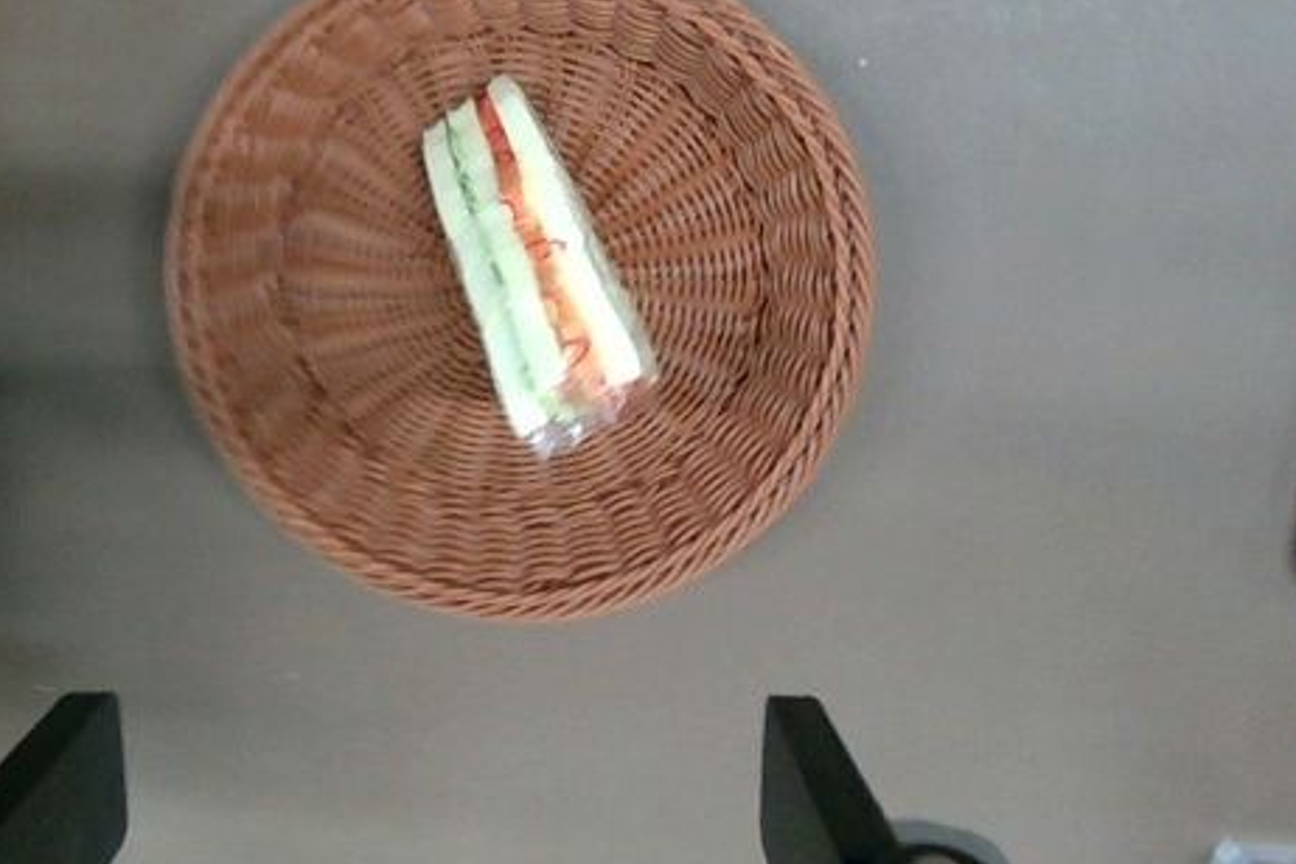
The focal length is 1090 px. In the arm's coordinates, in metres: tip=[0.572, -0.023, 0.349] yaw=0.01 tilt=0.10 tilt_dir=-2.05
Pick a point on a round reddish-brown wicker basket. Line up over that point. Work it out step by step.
Round reddish-brown wicker basket: at (273, 380)
Going straight down, the gripper lands at: (526, 340)
Error right in the picture ≈ -0.120 m
Error up in the picture ≈ -0.041 m
Picture right, in the arm's axes = (cos(yaw), sin(yaw)) = (cos(0.01), sin(0.01)) = (1.000, 0.010)
Picture up, in the arm's axes = (-sin(yaw), cos(yaw)) = (-0.010, 1.000)
Move = error right · picture right + error up · picture up = -0.120 · (1.000, 0.010) + (-0.041) · (-0.010, 1.000) = (-0.120, -0.042) m
Target = tip + move = (0.572, -0.023) + (-0.120, -0.042) = (0.452, -0.065) m
Distance to move = √((-0.120)² + (-0.042)²) = 0.127 m
Lined up before the move (within 0.02 m)? 0.127 ≥ 0.02, so no
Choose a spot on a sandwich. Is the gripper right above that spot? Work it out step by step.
Sandwich: at (534, 265)
Going straight down, the gripper lands at: (526, 340)
Error right in the picture ≈ 0.002 m
Error up in the picture ≈ 0.024 m
Picture right, in the arm's axes = (cos(yaw), sin(yaw)) = (cos(0.01), sin(0.01)) = (1.000, 0.010)
Picture up, in the arm's axes = (-sin(yaw), cos(yaw)) = (-0.010, 1.000)
Move = error right · picture right + error up · picture up = 0.002 · (1.000, 0.010) + 0.024 · (-0.010, 1.000) = (0.002, 0.024) m
Target = tip + move = (0.572, -0.023) + (0.002, 0.024) = (0.574, 0.001) m
Distance to move = √(0.002² + 0.024²) = 0.024 m
Lined up (within 0.02 m)? 0.024 ≥ 0.02, so no
